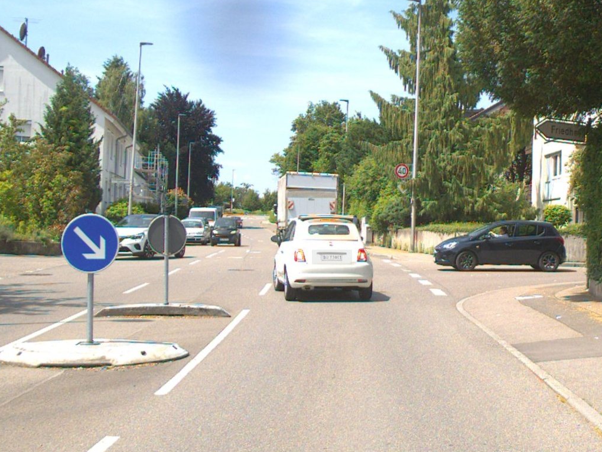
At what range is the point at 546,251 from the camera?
27.9 meters

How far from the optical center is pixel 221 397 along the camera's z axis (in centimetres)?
815

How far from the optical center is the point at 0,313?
15.6m

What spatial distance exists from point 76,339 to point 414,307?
6.29 meters

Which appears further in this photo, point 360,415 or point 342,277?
point 342,277

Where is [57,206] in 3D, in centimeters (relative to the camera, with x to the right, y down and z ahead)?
(-905, -69, 3699)

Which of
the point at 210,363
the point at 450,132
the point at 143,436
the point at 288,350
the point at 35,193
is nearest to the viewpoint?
the point at 143,436

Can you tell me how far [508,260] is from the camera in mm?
28027

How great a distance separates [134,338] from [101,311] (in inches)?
140

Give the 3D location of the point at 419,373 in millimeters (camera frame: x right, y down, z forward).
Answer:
(1176, 1399, 9446)

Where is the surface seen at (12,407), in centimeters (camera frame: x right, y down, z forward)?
(-232, 140, 805)

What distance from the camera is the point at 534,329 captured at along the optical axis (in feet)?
41.5

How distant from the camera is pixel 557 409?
754 centimetres

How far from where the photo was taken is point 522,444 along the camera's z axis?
6349 millimetres

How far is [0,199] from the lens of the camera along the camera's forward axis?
3543cm

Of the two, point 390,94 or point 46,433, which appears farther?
point 390,94

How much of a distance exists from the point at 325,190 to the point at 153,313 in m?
32.6

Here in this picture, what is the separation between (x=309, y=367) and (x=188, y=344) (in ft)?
8.05

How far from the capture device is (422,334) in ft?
41.3

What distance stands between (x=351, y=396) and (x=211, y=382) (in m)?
1.43

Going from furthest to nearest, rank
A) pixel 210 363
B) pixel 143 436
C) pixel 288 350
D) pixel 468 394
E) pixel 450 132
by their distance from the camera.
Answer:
pixel 450 132 → pixel 288 350 → pixel 210 363 → pixel 468 394 → pixel 143 436

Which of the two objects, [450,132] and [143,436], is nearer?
[143,436]

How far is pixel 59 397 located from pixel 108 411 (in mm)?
789
